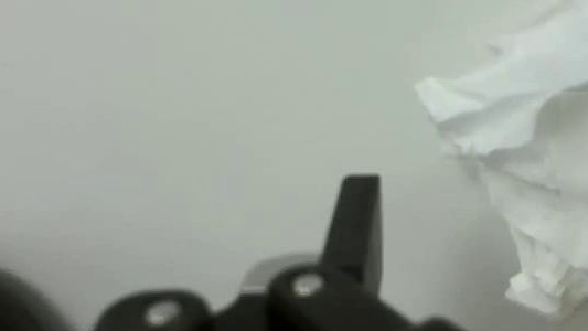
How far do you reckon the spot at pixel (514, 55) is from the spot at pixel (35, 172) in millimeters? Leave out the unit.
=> 149
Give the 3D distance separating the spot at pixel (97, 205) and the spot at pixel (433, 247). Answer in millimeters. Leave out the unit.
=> 103
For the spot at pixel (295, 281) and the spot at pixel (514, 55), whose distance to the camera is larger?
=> spot at pixel (514, 55)
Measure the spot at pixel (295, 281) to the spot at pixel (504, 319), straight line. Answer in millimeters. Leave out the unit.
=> 149
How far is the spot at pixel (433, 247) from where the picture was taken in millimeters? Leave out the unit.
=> 241
